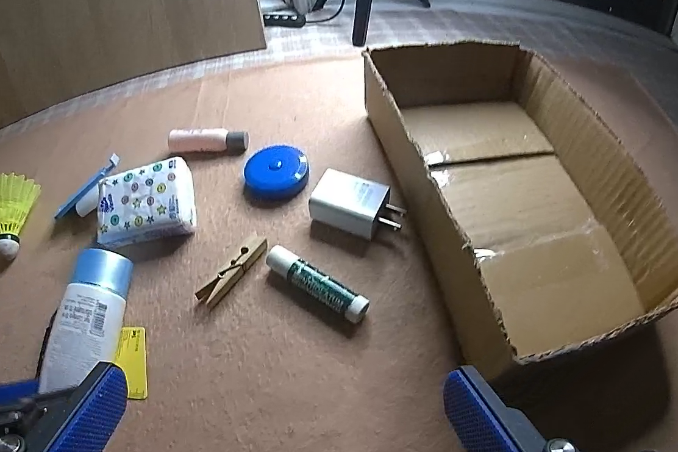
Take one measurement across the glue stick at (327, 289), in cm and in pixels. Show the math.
True span ≈ 7.2 cm
Edges: (268, 252), (365, 314)
Span in pixels = √((365 − 268)² + (314 − 252)²) = 115 px
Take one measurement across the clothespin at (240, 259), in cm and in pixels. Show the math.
True span ≈ 5.9 cm
Edges: (202, 302), (262, 236)
Span in pixels = √((262 − 202)² + (302 − 236)²) = 89 px
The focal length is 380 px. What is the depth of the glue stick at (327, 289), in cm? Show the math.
Depth = focal length × true span ÷ span in pixels = 380 × 7.2 ÷ 115 = 23.8 cm
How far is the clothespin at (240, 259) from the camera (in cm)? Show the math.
Depth = focal length × true span ÷ span in pixels = 380 × 5.9 ÷ 89 = 25.2 cm
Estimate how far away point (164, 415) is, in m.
0.205
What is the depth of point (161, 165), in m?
0.264
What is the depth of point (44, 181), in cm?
34.9
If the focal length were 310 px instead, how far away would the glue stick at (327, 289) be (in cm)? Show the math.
Depth = focal length × true span ÷ span in pixels = 310 × 7.2 ÷ 115 = 19.4 cm
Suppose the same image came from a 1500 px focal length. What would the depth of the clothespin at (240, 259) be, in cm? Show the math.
Depth = focal length × true span ÷ span in pixels = 1500 × 5.9 ÷ 89 = 99.4 cm
